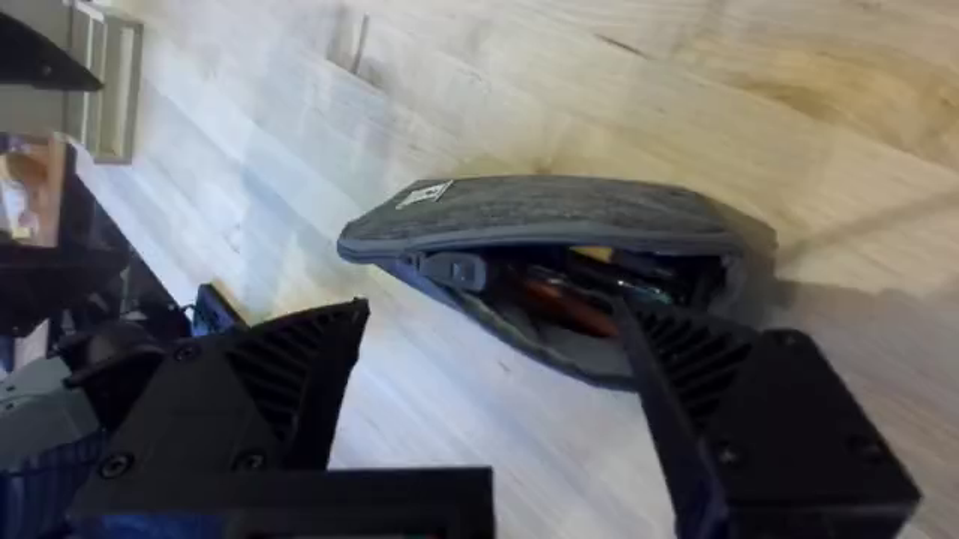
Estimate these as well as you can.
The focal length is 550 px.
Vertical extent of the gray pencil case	97 millimeters.
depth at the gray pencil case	293 millimeters.
